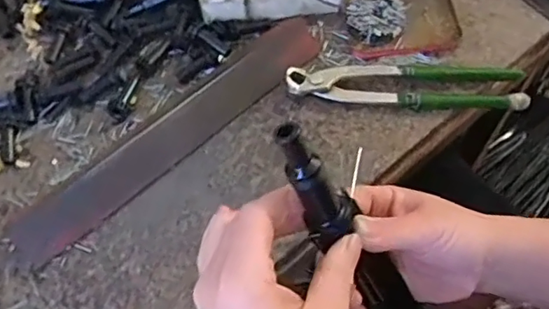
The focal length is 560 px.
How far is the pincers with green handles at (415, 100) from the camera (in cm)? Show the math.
Edges: (286, 87), (525, 93)
Actual size ≈ 20.1 cm
Size in pixels = √((525 − 286)² + (93 − 87)²) = 239 px
Distance = focal length × actual size / size in pixels = 560 × 20.1 / 239 = 47.1 cm
